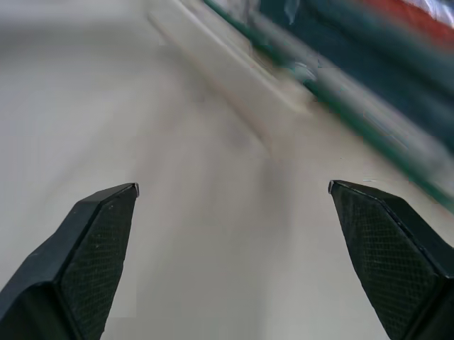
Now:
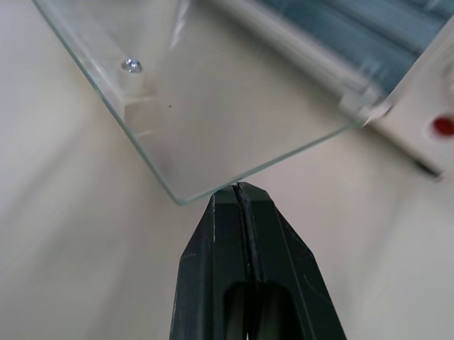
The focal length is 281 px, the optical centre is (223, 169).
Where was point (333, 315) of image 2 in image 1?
on the gripper
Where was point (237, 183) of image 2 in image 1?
on the gripper
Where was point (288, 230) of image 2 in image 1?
on the gripper
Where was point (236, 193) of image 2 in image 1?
on the gripper
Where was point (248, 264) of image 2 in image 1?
on the gripper
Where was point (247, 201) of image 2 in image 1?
on the gripper
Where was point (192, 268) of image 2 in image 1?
on the gripper
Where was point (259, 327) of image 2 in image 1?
on the gripper
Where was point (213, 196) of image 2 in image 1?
on the gripper
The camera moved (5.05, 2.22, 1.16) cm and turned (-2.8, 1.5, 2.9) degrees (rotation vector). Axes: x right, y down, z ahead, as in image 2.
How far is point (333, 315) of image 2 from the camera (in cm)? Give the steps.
Match in image 1: it moves with the camera, so can't triangulate
Depth: about 5.5 cm
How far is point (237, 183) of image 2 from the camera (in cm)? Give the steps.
Match in image 1: it moves with the camera, so can't triangulate
Depth: about 9.1 cm
